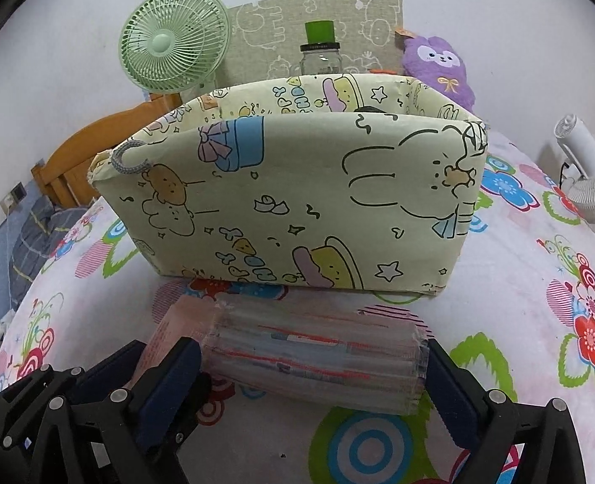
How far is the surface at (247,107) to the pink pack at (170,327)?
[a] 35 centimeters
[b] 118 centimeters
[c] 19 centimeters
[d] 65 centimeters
[c]
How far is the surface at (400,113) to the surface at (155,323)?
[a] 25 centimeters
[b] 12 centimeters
[a]
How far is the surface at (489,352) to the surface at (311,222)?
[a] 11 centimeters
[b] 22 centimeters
[a]
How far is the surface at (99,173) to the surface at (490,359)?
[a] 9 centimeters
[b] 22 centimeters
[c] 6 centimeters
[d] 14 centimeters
[b]
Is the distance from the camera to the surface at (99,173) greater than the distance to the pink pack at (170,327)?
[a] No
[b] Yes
[a]
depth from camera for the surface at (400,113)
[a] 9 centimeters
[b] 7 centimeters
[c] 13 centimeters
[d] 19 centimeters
[d]
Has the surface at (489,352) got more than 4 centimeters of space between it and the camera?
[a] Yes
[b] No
[a]
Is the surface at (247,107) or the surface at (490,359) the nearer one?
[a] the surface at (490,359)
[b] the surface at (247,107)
[a]
